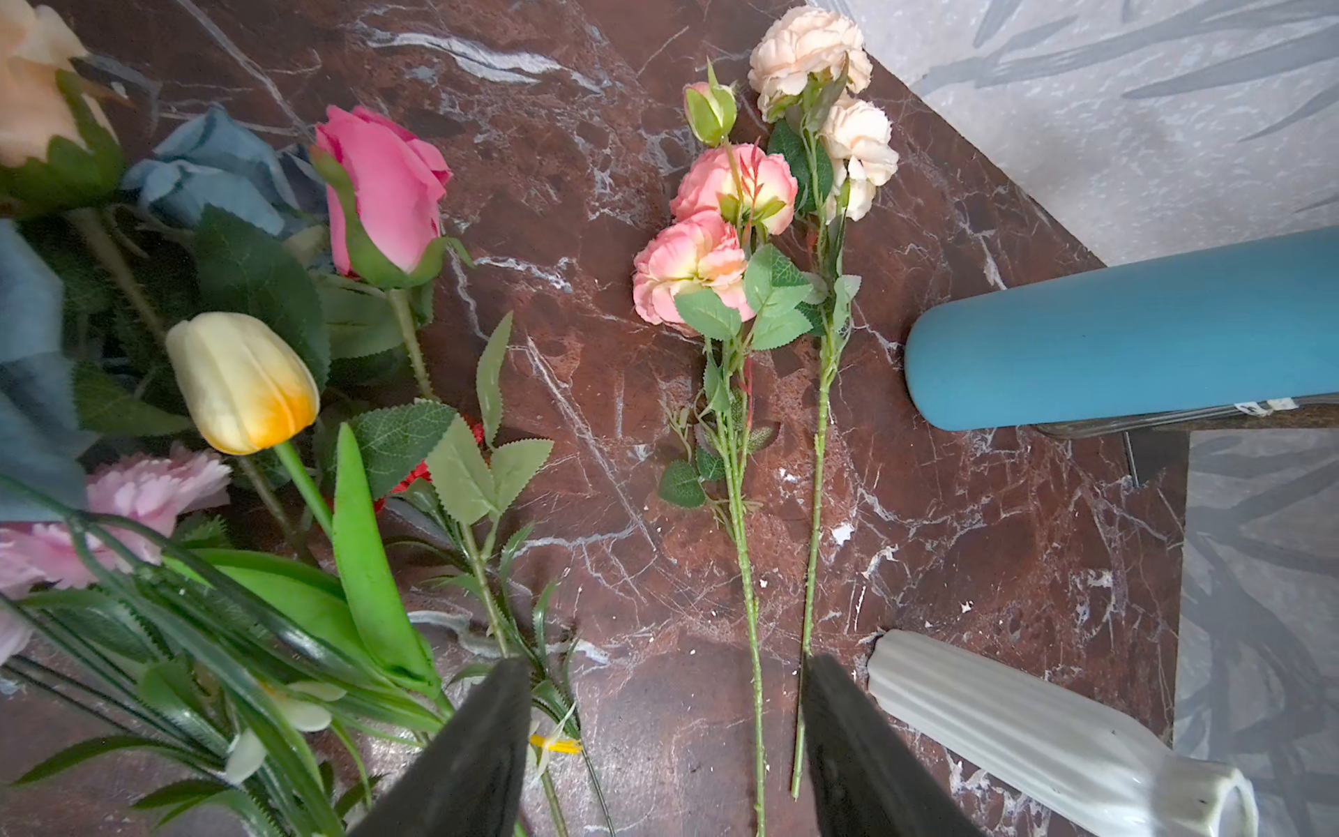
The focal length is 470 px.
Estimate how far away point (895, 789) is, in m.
0.06
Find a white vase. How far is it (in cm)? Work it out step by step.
Position in the image: (1071, 751)
Opposite edges: (1036, 800), (1086, 698)
Apparent size = √((1086 − 1036)² + (800 − 698)²) = 114 px
Physical size ≈ 5.9 cm
Distance = focal length × physical size / apparent size = 470 × 5.9 / 114 = 24.3 cm
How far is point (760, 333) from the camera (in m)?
0.29
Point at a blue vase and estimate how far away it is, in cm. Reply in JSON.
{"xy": [1211, 326], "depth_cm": 23.6}
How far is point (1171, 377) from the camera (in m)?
0.25
